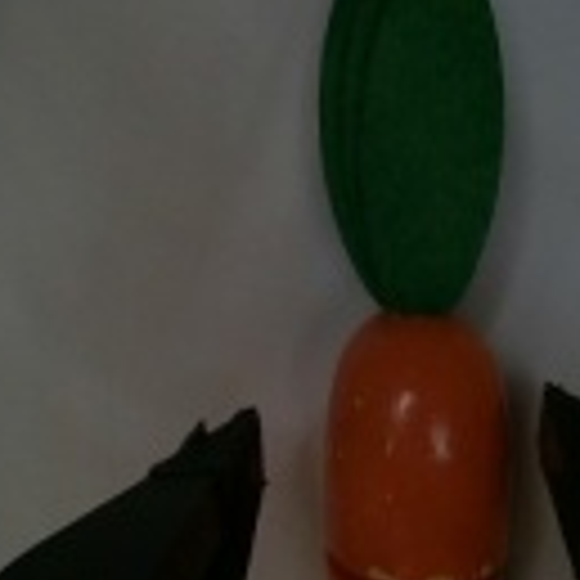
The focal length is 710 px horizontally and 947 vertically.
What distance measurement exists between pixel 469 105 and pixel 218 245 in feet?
0.232

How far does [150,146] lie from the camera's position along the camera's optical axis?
7.31 inches

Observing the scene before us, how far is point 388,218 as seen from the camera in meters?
0.152

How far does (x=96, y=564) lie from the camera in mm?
89

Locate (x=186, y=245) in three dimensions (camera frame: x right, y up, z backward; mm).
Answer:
(-26, 8, -188)

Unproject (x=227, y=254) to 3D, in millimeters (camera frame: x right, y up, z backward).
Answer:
(-16, 7, -185)

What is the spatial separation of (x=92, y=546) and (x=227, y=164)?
0.101 m

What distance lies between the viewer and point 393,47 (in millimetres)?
149

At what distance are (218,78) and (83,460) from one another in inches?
3.54

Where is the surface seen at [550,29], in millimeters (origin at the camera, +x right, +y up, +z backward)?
(59, 44, -157)

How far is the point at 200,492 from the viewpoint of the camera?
0.107 meters

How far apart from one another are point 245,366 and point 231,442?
0.200ft

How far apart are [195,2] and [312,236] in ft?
0.165

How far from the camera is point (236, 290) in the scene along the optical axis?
186 millimetres

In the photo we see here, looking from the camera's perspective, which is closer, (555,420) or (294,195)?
(555,420)

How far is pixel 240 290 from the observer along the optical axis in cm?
18.5

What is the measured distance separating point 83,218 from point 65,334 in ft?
0.084

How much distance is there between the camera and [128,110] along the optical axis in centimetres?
18.6

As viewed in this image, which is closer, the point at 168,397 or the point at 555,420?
the point at 555,420

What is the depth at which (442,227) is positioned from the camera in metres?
0.150

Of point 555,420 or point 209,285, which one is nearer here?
point 555,420
